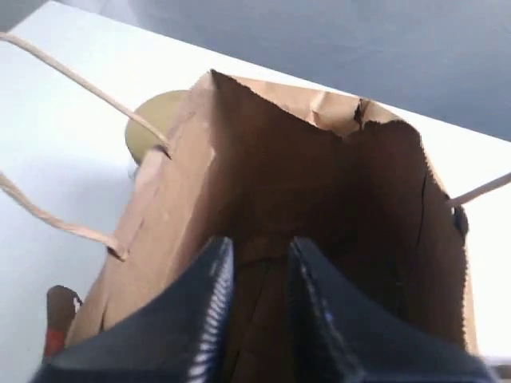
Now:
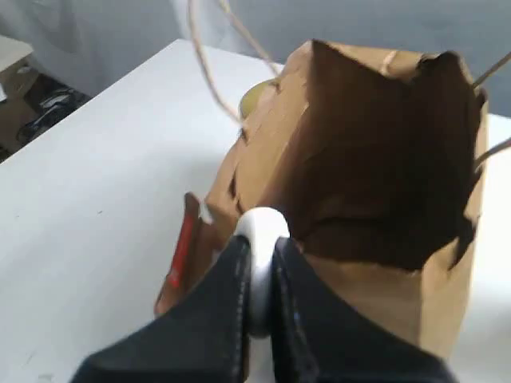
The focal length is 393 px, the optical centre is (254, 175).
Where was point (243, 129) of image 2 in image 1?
[111, 248]
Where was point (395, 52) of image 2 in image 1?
[324, 93]
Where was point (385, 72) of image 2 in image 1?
[313, 121]
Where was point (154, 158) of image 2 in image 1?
[31, 176]
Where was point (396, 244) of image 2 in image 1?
hidden
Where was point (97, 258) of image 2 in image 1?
out of view
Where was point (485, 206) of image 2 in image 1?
hidden
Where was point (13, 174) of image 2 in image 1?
out of view
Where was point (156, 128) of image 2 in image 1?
[32, 133]
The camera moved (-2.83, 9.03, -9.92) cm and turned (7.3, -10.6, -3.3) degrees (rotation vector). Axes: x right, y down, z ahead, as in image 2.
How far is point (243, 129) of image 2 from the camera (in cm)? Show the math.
In image 1: (111, 248)
Lens distortion: small
Corrected for the turn = (111, 248) rotated by (-7.3, 10.6, 3.3) degrees = (181, 290)
Disparity in y = 290 - 129 = 161 px
Pixels from centre = 290 - 175 = 115 px
Depth = (focal length * move down - pixels from centre * move ahead) / disparity = (393 * 9.03 - 115 * (-9.92)) / 161 = (3548.79 - (-1140.8)) / 161 = 4689.59 / 161 = 29.1 cm
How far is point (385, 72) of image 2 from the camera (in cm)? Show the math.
In image 1: (313, 121)
Lens distortion: small
Corrected for the turn = (313, 121) rotated by (-7.3, 10.6, 3.3) degrees = (391, 176)
Disparity in y = 176 - 72 = 104 px
Pixels from centre = 176 - 175 = 1 px
Depth = (focal length * move down - pixels from centre * move ahead) / disparity = (393 * 9.03 - 1 * (-9.92)) / 104 = (3548.79 - (-9.92)) / 104 = 3558.71 / 104 = 34.2 cm
